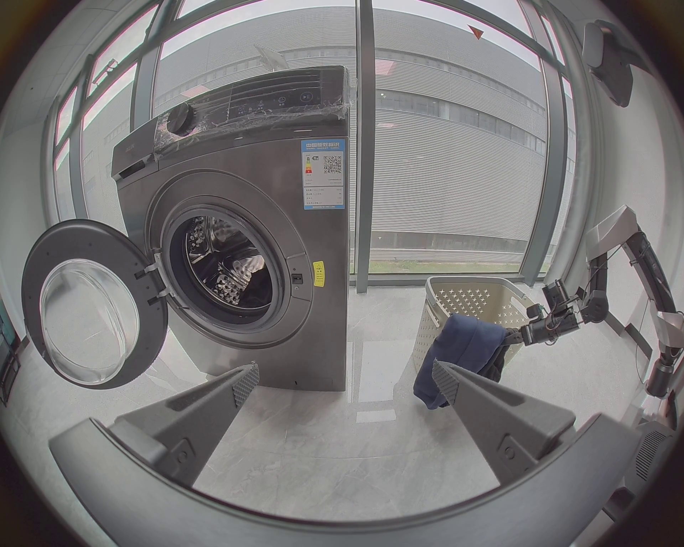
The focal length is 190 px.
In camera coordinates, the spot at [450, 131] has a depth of 82.4 centimetres.
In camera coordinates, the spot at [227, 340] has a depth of 47.2 centimetres.
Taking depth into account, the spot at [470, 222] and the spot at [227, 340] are 147.1 centimetres apart.
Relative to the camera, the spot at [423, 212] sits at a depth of 106.6 centimetres.
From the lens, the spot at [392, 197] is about 102.8 centimetres away.
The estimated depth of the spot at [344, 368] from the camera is 50.0 centimetres.
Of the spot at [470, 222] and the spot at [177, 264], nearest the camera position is the spot at [177, 264].
